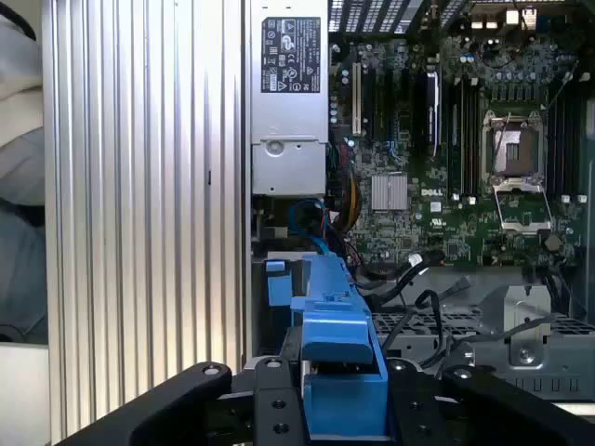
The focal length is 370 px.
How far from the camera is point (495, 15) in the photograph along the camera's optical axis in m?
0.426

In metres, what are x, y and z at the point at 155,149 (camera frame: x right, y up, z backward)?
(-0.187, 0.103, -0.479)

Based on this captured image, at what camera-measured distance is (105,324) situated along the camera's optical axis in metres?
0.491

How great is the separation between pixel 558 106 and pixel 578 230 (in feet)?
0.508

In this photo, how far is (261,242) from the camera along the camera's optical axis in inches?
13.97

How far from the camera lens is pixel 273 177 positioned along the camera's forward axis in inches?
12.36

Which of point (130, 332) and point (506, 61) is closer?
point (506, 61)

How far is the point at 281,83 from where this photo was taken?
31.0cm

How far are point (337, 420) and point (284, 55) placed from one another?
0.945 feet

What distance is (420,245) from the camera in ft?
1.504

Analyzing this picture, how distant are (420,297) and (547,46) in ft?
1.126

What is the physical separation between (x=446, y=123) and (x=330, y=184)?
160 millimetres

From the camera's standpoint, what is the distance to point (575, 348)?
0.383 meters

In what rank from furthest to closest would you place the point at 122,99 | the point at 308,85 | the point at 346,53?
the point at 122,99 > the point at 346,53 > the point at 308,85

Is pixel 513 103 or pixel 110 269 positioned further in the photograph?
pixel 110 269

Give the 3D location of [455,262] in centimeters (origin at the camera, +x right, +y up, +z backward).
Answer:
(19.7, -4.4, -46.1)

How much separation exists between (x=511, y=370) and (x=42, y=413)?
68.1 centimetres

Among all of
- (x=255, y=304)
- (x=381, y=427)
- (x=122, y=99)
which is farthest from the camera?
(x=122, y=99)

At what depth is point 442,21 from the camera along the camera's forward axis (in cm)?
41.3

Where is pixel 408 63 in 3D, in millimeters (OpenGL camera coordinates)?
(135, 201, -447)

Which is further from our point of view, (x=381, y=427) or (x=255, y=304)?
(x=255, y=304)

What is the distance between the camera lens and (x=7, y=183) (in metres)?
0.651

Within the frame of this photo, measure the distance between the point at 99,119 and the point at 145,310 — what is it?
25.9 cm
